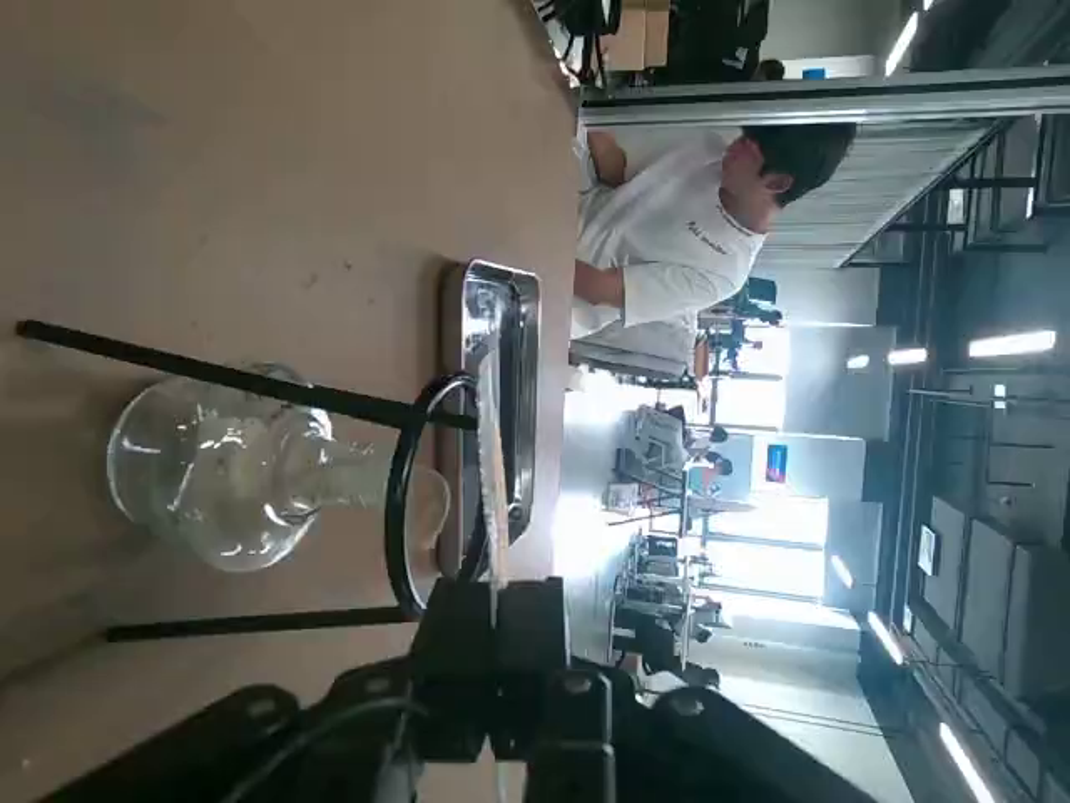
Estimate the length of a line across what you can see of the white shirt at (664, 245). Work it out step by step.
Real size ~ 39.3 cm
Edge pixels: (657, 157), (670, 318)
Size in the image = sqrt((670 - 657)**2 + (318 - 157)**2) = 162 px
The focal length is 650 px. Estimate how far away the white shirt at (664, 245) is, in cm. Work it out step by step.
Depth = focal length * real size / size in the image = 650 * 39.3 / 162 = 157.7 cm
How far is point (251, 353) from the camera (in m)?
0.29
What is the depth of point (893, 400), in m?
5.49
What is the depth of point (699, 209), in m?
1.44
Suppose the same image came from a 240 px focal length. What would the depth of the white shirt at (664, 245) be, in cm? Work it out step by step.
Depth = focal length * real size / size in the image = 240 * 39.3 / 162 = 58.2 cm
